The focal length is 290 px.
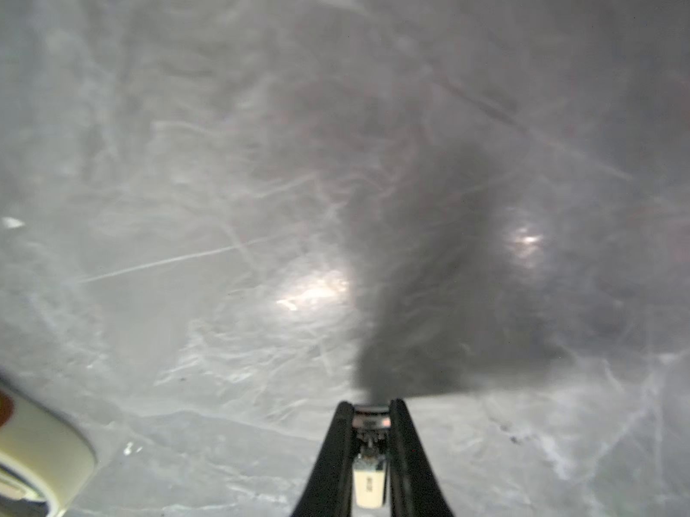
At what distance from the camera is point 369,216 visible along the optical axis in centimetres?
7.9

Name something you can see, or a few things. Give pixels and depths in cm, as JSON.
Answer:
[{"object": "clipper", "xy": [369, 485], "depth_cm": 9.0}]

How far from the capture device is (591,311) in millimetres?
78

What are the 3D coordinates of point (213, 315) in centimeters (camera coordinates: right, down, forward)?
(-4.6, 1.9, 10.6)

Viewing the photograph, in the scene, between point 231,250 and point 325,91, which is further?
point 231,250

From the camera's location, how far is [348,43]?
0.210ft

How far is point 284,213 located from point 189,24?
0.152ft

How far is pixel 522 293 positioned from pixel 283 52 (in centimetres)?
8.5

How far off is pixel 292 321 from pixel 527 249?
7.4 centimetres

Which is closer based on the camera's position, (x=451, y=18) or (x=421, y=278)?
(x=451, y=18)

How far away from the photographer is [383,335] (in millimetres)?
95

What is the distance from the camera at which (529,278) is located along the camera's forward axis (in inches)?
3.06

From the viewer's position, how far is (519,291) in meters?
0.080

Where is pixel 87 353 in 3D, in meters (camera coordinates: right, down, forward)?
(-0.109, 0.038, 0.129)

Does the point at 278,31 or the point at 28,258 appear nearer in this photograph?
the point at 278,31

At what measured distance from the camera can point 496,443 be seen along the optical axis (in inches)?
4.14

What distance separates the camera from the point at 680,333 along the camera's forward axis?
7.6cm

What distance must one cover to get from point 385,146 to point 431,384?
7.5 cm
